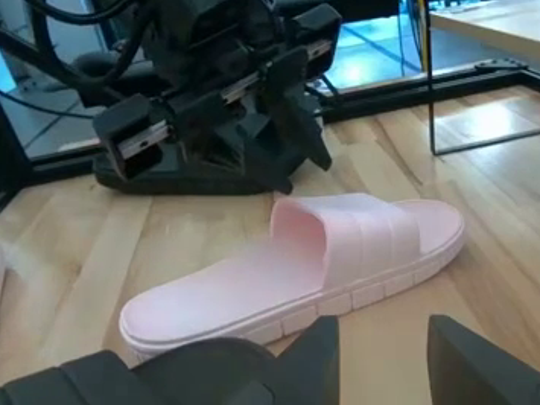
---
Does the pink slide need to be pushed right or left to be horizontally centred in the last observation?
Left.
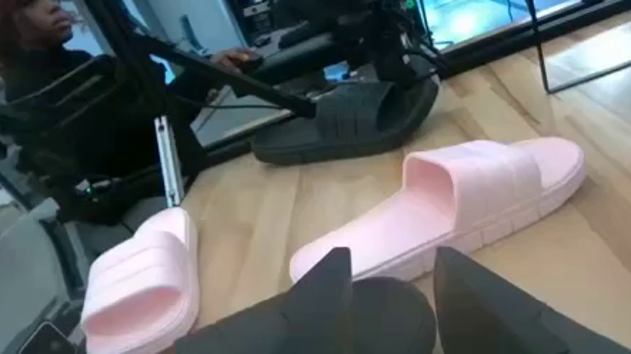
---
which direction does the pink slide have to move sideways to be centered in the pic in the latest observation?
Right.
